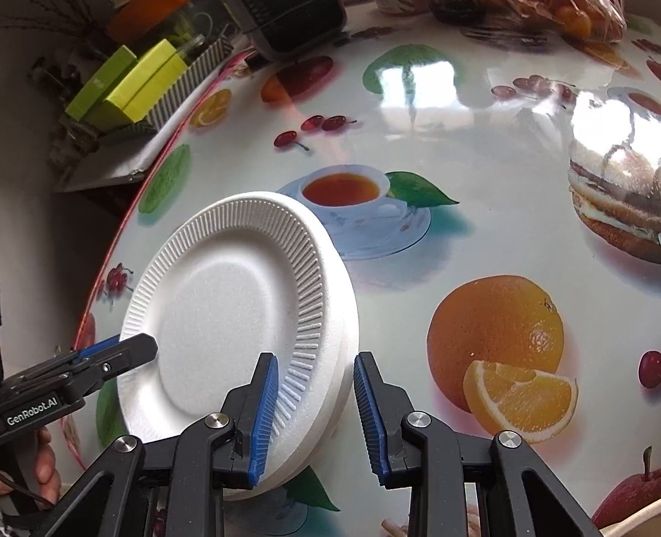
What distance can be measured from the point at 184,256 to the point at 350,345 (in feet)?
0.429

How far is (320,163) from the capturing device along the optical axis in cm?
20.2

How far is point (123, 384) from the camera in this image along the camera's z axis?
0.502 feet

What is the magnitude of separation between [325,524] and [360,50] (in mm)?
375

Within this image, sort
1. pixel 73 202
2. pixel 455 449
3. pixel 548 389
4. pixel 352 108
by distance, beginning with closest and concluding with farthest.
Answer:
1. pixel 455 449
2. pixel 548 389
3. pixel 352 108
4. pixel 73 202

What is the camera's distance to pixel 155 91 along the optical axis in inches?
15.29

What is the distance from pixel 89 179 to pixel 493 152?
0.725 meters

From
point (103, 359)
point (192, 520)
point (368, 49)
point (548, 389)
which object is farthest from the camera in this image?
point (368, 49)

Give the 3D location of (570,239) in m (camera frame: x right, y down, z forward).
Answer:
(0.121, -0.016, 0.119)

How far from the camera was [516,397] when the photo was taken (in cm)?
10.4

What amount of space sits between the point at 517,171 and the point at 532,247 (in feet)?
0.156

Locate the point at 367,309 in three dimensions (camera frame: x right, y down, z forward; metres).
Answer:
(0.018, 0.020, 0.148)

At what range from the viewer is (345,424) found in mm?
128

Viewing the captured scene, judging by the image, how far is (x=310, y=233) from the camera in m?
0.137

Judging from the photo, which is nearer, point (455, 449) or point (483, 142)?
point (455, 449)

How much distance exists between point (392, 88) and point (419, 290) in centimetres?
16.9

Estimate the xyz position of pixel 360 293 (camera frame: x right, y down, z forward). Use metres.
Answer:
(0.015, 0.013, 0.152)

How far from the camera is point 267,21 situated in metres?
0.241

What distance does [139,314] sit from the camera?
182 millimetres

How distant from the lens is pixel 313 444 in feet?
0.347

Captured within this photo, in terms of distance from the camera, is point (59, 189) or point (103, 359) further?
point (59, 189)

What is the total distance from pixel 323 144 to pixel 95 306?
288 millimetres

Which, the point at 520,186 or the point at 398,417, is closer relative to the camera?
the point at 398,417
